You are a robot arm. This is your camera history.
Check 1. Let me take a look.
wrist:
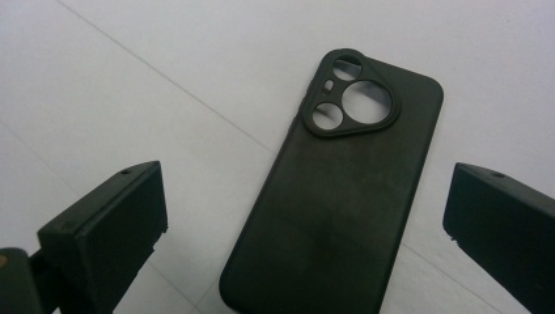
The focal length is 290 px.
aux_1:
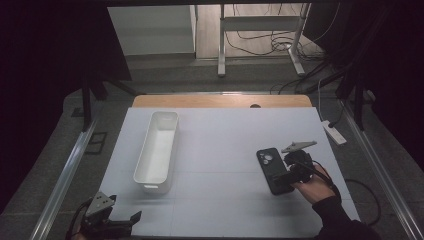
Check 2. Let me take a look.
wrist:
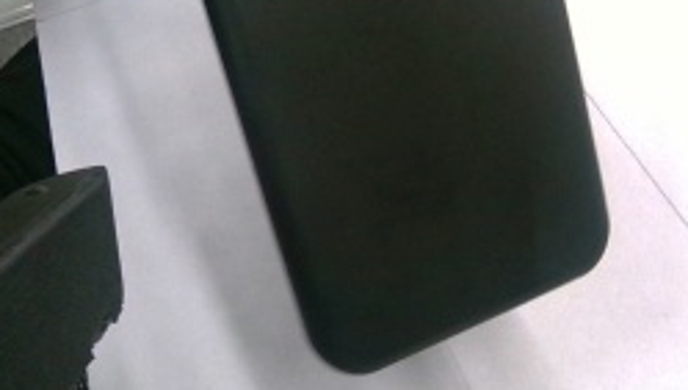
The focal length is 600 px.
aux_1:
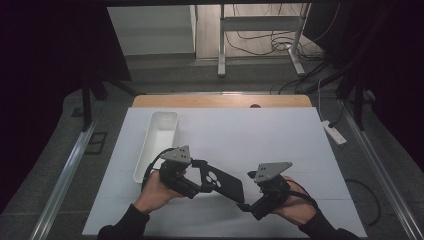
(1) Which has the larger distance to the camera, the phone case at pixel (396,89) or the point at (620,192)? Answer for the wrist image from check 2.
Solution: the point at (620,192)
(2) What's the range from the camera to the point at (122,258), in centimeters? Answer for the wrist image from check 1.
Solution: approx. 6.9 cm
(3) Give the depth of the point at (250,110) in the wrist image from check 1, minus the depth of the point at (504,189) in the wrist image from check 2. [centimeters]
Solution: 5.5 cm
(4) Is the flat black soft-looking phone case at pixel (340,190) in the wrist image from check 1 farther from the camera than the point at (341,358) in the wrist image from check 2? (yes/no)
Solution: yes
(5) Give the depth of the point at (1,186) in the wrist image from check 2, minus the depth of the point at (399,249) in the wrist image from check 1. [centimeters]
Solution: 12.3 cm
